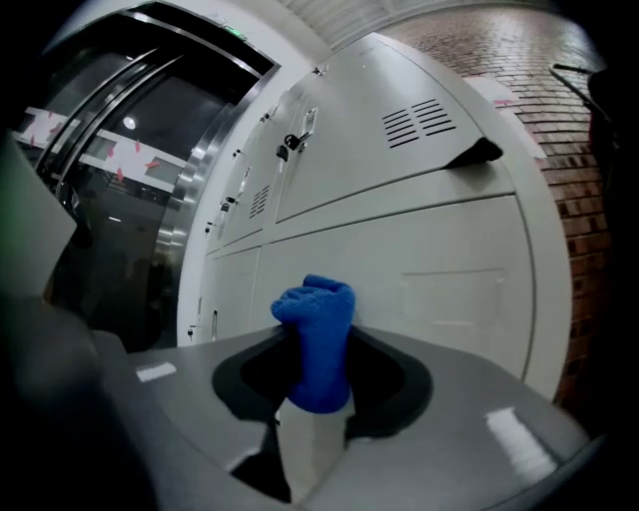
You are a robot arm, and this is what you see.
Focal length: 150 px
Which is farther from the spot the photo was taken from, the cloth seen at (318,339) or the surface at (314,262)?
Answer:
The surface at (314,262)
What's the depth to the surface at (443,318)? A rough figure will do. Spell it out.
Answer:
Seven centimetres
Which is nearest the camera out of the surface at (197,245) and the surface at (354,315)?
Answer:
The surface at (354,315)
